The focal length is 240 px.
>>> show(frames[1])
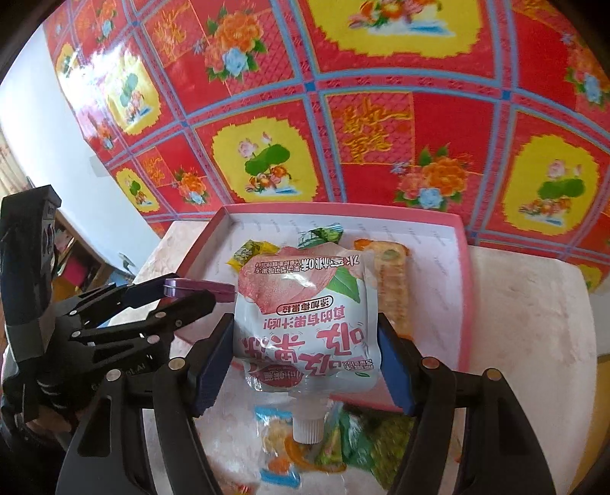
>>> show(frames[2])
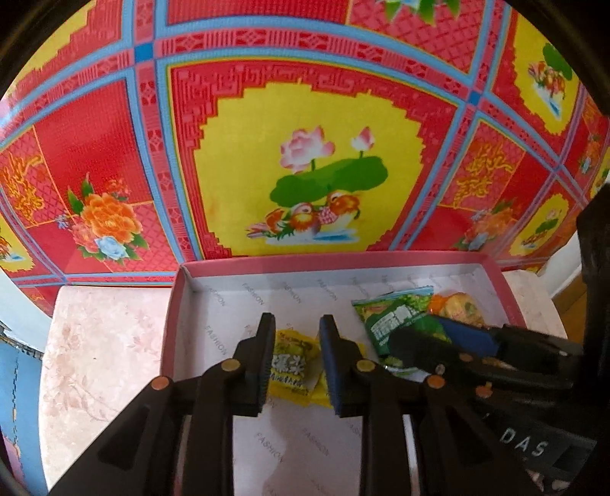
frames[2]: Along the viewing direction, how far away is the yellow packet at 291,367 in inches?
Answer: 4.6 inches.
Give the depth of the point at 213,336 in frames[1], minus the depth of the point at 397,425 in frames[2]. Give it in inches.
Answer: 1.7 inches.
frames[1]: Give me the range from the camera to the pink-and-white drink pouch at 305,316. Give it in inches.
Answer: 3.9 inches.
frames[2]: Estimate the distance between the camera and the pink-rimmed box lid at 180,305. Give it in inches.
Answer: 5.0 inches.
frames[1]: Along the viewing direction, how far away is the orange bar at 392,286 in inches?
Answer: 6.8 inches.
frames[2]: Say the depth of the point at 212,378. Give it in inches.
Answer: 2.7 inches.
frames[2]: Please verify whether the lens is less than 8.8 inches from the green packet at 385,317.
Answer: Yep.
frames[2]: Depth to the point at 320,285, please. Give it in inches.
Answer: 6.7 inches.
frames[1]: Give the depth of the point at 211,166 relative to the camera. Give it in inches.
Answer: 9.6 inches.
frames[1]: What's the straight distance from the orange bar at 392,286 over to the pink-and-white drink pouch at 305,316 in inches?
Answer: 4.0 inches.
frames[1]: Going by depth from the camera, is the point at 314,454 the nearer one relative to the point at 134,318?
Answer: Yep.
